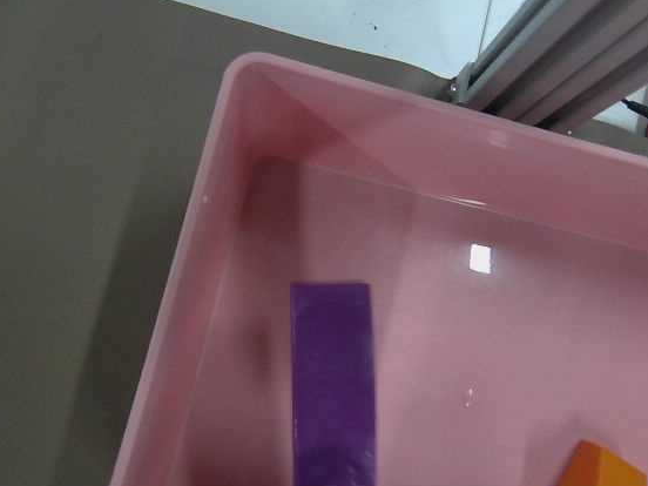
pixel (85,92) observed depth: 31.4 centimeters.
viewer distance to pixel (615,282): 33.0 centimeters.
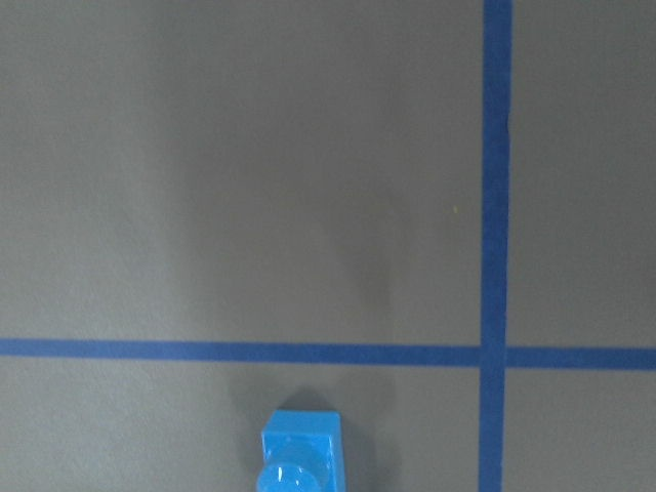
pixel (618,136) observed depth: 17.5 centimeters.
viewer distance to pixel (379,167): 19.2 centimeters.
